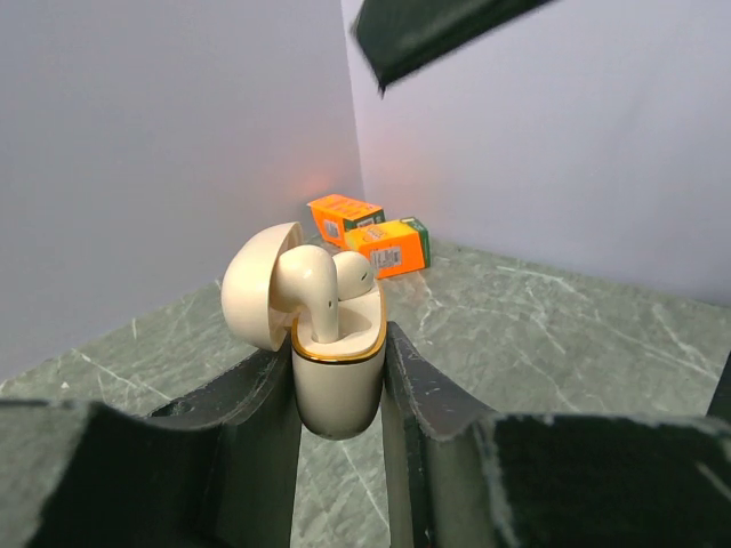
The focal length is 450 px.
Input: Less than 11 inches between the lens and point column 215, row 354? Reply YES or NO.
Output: NO.
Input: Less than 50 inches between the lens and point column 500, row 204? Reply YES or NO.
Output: YES.
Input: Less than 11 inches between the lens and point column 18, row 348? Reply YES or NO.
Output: NO.
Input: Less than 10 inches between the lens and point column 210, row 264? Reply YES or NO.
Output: NO.
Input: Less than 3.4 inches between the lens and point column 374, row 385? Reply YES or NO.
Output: NO.
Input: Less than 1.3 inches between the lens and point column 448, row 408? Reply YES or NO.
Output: NO.
